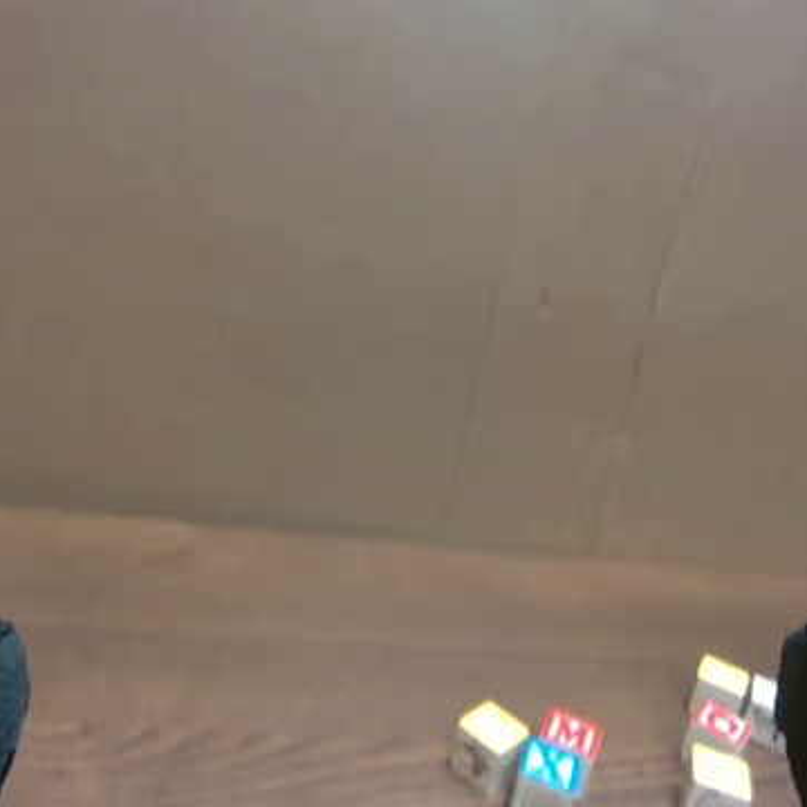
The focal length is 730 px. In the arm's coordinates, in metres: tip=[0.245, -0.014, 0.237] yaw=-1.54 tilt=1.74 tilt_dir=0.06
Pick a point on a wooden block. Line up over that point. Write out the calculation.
Wooden block: at (489, 738)
Spot straight below the gripper: below the image
Error right in the image ≈ 0.089 m
Error up in the image ≈ 0.244 m
Image right, in the arm's axes = (cos(yaw), sin(yaw)) = (cos(-1.54), sin(-1.54)) = (0.031, -1.000)
Image up, in the arm's axes = (-sin(yaw), cos(yaw)) = (1.000, 0.031)
Move = error right × image right + error up × image up = 0.089 × (0.031, -1.000) + 0.244 × (1.000, 0.031) = (0.247, -0.081) m
Goal = tip + move = (0.245, -0.014) + (0.247, -0.081) = (0.492, -0.095) m
Distance to move = √(0.247² + (-0.081)²) = 0.260 m
Lined up before the move (within 0.02 m)? 0.260 ≥ 0.02, so no
